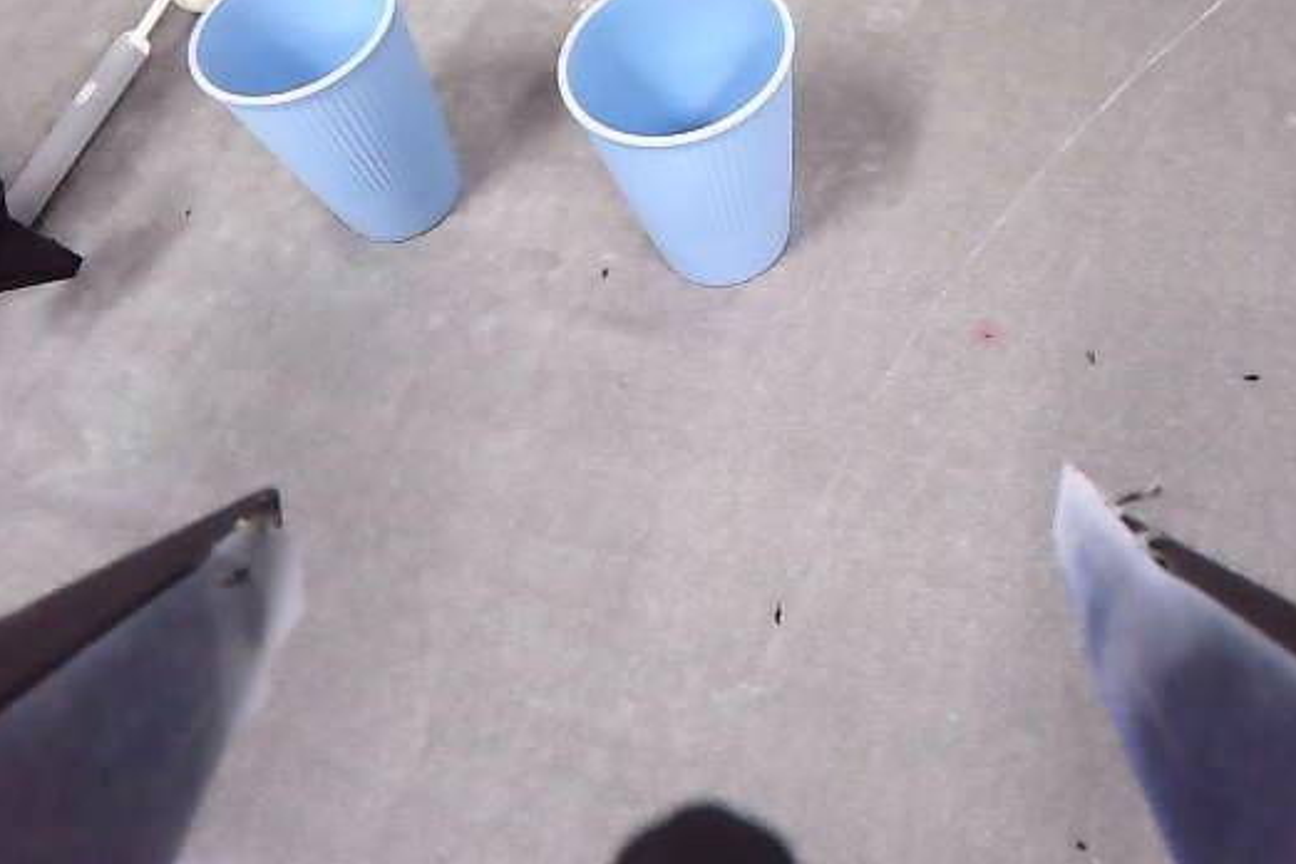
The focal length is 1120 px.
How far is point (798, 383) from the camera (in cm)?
42.6
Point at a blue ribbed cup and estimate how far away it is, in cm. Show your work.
Pixel: (301, 48)
Opposite edges: (281, 159), (405, 27)
Span in the image = √((405 - 281)² + (159 - 27)²) = 181 px
Physical span ≈ 7.1 cm
Distance from the camera = focal length · physical span / span in the image = 1120 · 7.1 / 181 = 43.9 cm
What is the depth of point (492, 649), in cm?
39.3
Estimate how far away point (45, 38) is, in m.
0.618
